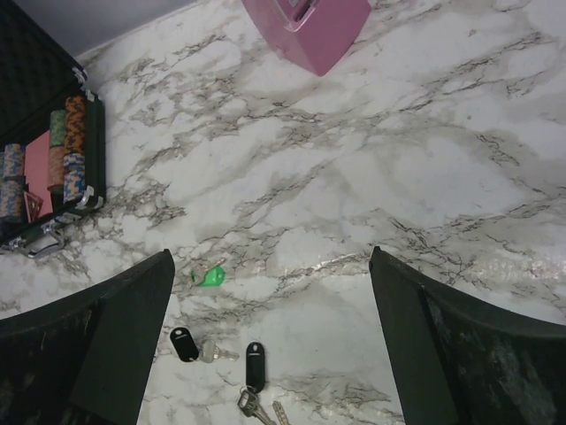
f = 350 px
Prompt: Which side, left or right, should the arm veer to avoid clipping the black tag seen at column 186, row 347?
Response: right

Prompt: Which direction, left or right, would the black tag seen at column 186, row 347 travel in this view if relocated farther from the gripper on the same side?
Response: left

